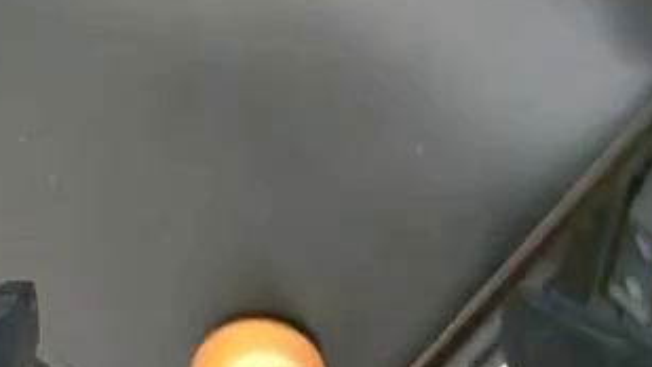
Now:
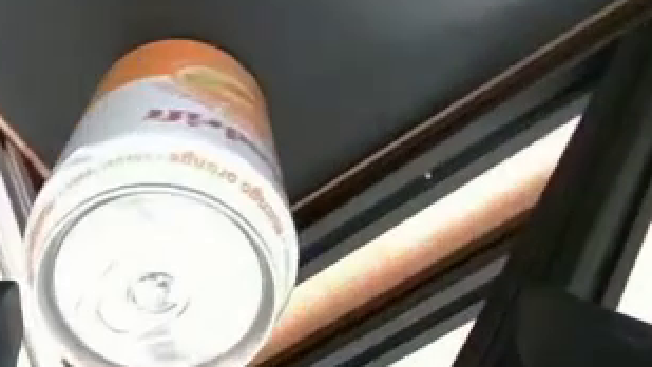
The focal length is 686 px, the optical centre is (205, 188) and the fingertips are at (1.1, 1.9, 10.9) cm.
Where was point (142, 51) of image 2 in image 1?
[218, 340]
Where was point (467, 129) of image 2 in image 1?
[492, 318]
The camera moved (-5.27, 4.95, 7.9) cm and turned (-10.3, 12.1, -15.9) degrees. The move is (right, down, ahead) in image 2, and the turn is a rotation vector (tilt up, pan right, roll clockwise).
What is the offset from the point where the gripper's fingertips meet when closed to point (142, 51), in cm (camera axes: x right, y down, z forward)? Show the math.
In image 1: (218, 340)
Lens distortion: small
With the camera's turn undone = (218, 340) rotated by (10.3, -12.1, 15.9) degrees = (49, 195)
Shift in y = 195 - 51 = 144 px
Pixels from centre = 195 - 188 = 7 px
Depth = (focal length * move down - pixels from centre * move ahead) / shift = (686 * 4.95 - 7 * 7.9) / 144 = (3395.7 - 55.3) / 144 = 3340.4 / 144 = 23.2 cm
Right of the camera = (x - centre x) * depth / focal length = (142 - 205) * 23.2 / 686 = -2.1 cm
Down from the camera = (y - centre y) * depth / focal length = (51 - 188) * 23.2 / 686 = -4.6 cm
From the fingertips = (right, down, depth) - fingertips = (-2.1, -4.6, 23.2) - (1.1, 1.9, 10.9) = (-3.2, -6.5, 12.3) cm
Between the fingers? no
